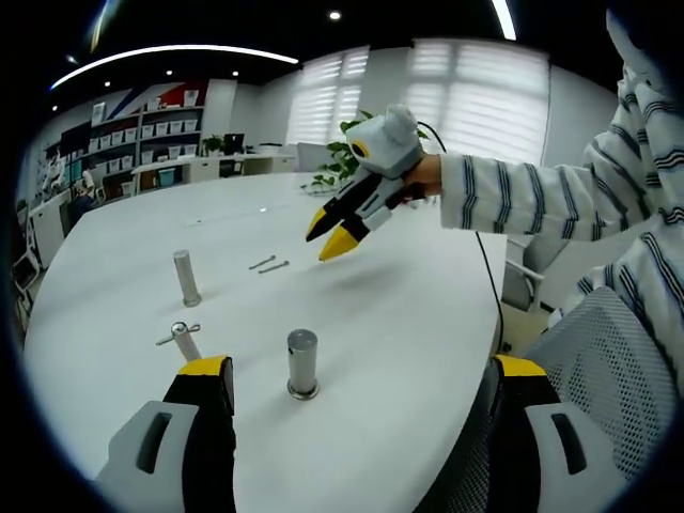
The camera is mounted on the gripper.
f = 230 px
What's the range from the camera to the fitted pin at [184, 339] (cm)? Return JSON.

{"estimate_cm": 11.5}

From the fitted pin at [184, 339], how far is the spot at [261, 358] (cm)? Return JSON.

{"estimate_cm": 8.2}

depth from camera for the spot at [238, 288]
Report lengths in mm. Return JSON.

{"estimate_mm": 264}

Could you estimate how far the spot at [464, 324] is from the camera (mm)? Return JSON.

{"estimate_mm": 274}

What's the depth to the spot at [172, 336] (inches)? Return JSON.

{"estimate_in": 4.4}

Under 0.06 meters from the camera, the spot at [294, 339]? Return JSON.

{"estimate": false}

